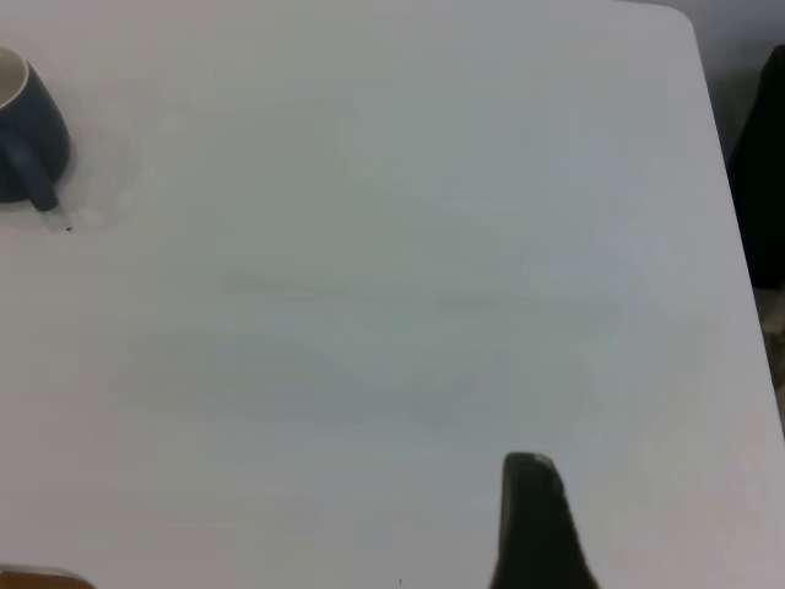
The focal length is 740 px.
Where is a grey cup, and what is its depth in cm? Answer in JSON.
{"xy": [27, 122], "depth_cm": 51.6}
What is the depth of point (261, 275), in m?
0.54
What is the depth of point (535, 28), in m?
0.69
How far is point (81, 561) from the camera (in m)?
0.43
